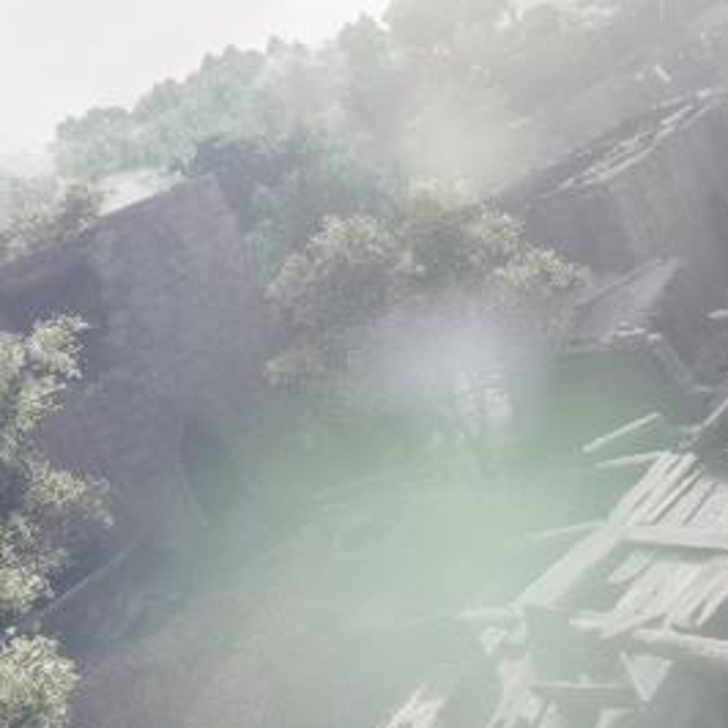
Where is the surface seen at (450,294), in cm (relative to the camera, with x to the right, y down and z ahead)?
(193, -159, 1911)

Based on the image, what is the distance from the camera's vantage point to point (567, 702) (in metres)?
9.41

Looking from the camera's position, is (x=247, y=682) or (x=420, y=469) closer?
(x=247, y=682)

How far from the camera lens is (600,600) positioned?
1276 centimetres

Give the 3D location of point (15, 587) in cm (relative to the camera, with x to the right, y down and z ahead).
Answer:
(-483, 302, 1357)

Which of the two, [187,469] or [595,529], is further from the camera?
[187,469]

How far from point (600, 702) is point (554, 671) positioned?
93 cm

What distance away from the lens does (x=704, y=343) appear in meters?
29.7

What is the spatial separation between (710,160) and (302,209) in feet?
59.3

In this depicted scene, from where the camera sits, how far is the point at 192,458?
3089 centimetres

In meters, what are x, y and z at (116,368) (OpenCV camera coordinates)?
(-6.24, -0.05, 23.54)

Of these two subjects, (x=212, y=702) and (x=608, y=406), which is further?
(x=608, y=406)

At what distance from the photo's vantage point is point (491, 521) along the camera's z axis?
66.1 feet

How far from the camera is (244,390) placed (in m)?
25.9

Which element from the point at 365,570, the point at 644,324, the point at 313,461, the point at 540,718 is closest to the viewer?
the point at 540,718

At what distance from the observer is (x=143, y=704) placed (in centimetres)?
1805

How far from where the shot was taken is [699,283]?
3219cm

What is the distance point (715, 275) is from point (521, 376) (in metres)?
15.5

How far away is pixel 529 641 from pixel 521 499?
9226mm

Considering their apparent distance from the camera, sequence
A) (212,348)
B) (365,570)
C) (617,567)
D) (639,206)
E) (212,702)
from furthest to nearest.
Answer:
(639,206)
(212,348)
(365,570)
(212,702)
(617,567)

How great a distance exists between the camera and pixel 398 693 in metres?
15.9

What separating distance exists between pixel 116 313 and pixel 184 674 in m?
9.39

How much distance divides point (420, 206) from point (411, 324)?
125 inches
